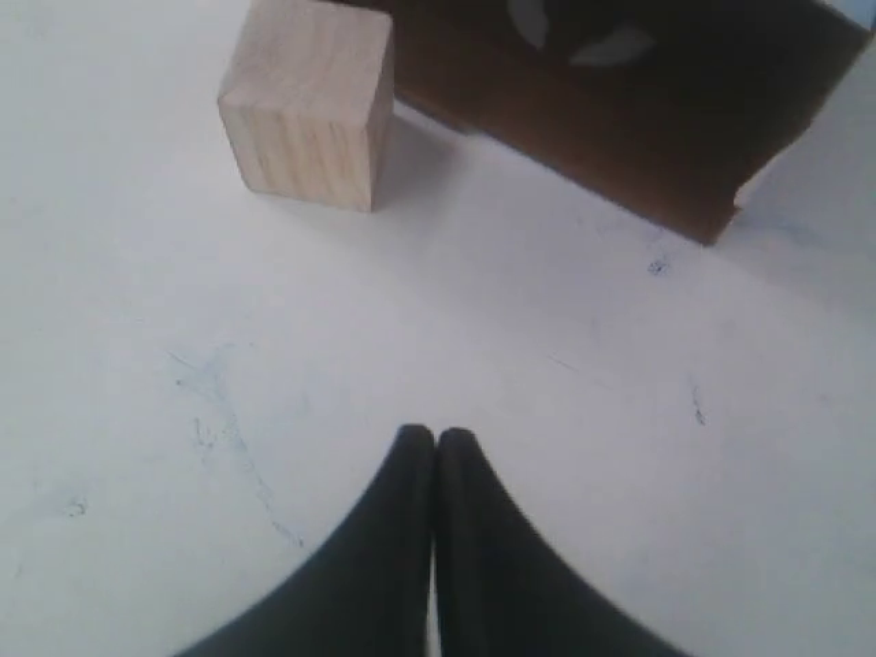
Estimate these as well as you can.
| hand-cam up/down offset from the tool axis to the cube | 54 mm up. |
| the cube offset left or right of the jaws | 49 mm to the left. |
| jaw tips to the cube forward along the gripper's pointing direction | 176 mm. |
